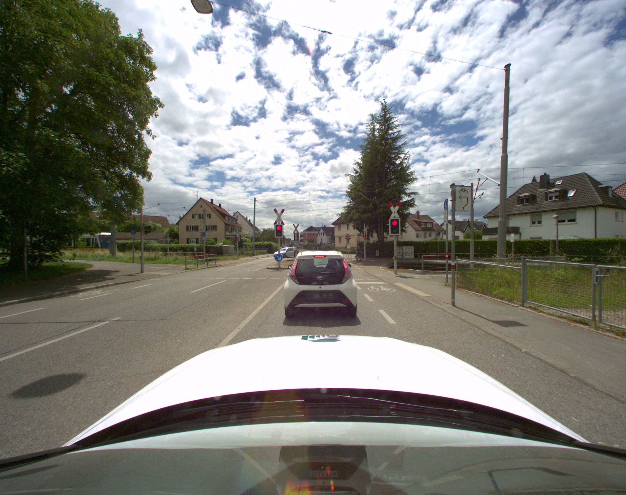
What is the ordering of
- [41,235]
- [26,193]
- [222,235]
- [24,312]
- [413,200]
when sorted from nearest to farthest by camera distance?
[24,312]
[26,193]
[41,235]
[413,200]
[222,235]

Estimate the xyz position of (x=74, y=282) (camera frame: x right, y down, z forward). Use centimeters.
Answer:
(-1079, 159, 1040)

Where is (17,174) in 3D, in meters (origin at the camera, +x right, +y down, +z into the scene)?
(-9.95, -2.35, 7.76)

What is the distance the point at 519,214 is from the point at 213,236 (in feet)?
185

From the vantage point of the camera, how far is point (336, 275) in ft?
16.7

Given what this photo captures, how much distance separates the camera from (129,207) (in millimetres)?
15113

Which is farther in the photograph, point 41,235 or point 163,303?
point 41,235

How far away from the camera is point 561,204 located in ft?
94.9

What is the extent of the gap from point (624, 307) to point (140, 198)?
2330 centimetres

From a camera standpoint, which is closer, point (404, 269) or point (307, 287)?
point (307, 287)

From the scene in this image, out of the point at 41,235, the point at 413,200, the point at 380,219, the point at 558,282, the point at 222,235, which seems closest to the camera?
the point at 558,282

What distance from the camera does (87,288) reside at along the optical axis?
9235 mm

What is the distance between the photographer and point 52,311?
6093 mm

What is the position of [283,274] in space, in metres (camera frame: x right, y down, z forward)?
(-2.01, 1.64, 13.76)

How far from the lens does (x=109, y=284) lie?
33.3 feet

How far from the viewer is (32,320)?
5437mm

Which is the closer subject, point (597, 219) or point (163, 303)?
point (163, 303)

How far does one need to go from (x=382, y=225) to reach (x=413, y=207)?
3933 millimetres

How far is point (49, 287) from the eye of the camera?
30.5 ft

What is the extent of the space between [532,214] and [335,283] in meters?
39.2

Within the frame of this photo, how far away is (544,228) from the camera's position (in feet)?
99.7

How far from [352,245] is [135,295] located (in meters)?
45.5

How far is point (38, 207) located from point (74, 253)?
22059mm
